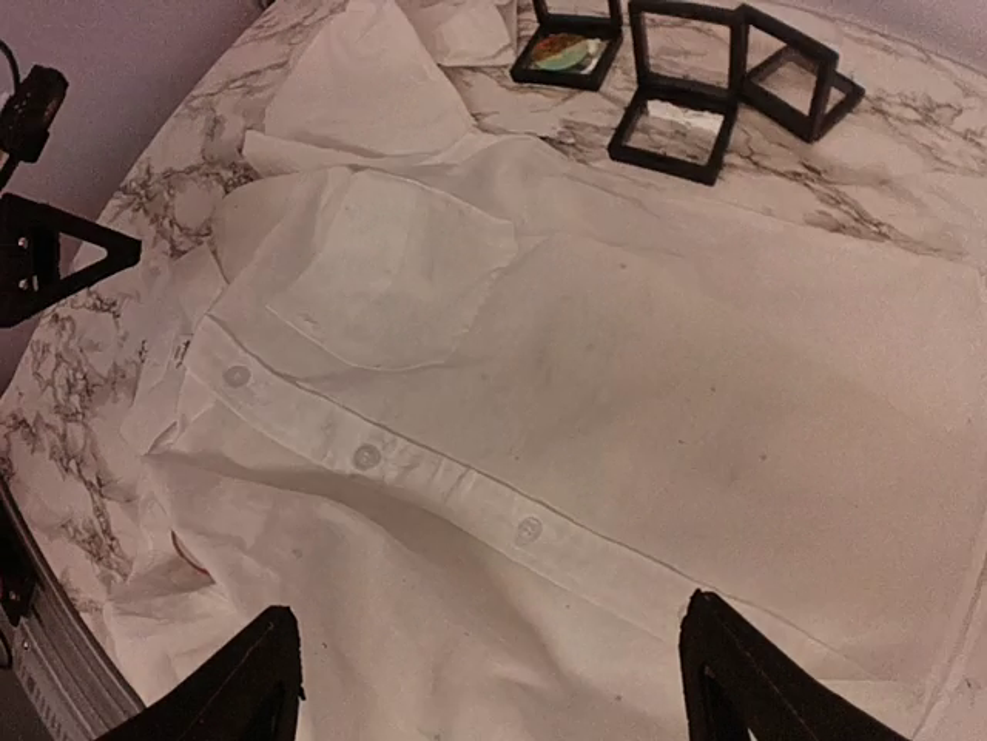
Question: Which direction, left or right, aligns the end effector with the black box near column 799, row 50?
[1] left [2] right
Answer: [2]

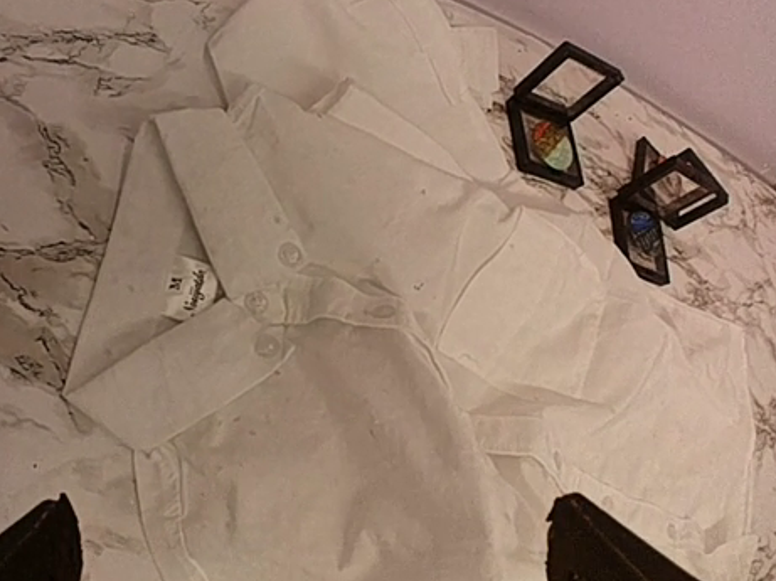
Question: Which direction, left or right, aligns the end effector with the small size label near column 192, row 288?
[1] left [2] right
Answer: [1]

